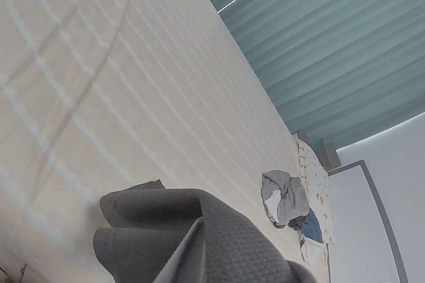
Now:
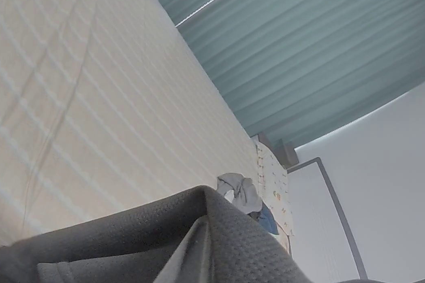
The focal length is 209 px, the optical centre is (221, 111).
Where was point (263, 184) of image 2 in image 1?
[306, 186]
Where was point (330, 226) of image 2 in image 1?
[373, 236]
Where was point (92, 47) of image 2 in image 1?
[130, 15]
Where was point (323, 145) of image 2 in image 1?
[366, 147]
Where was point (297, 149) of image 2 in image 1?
[339, 150]
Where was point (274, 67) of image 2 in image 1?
[319, 59]
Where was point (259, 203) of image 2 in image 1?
[306, 207]
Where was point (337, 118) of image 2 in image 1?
[382, 119]
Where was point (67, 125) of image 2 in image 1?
[94, 95]
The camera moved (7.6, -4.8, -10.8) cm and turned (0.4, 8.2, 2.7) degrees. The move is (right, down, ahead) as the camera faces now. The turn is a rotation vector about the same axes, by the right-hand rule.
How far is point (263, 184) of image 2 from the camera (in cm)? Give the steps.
Same point in image 1: (306, 186)
Lens distortion: too large to triangulate
Estimated depth ≈ 137.4 cm
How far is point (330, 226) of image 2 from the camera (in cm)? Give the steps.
Same point in image 1: (373, 236)
Lens distortion: too large to triangulate
Estimated depth ≈ 122.0 cm
